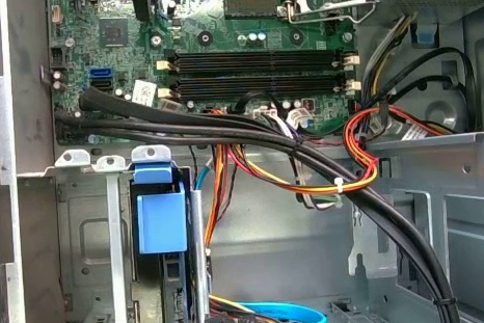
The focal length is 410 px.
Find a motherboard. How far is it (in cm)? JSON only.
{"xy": [167, 2], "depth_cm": 32.6}
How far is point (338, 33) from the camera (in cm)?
34.0
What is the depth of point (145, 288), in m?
0.188
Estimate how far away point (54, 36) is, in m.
0.315
